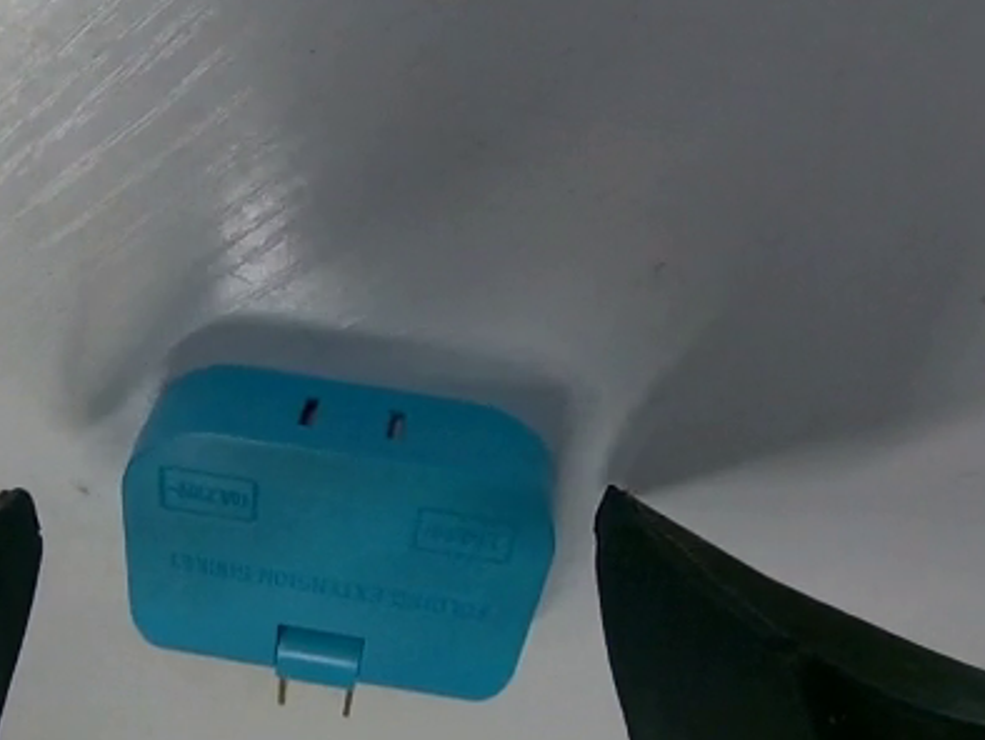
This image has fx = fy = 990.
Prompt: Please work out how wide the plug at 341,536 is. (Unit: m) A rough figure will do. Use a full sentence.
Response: A gripper closing on the plug at 341,536 needs an opening of about 0.06 m.

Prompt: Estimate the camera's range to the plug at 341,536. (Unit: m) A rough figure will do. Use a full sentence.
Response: The plug at 341,536 is at a depth of 0.14 m.

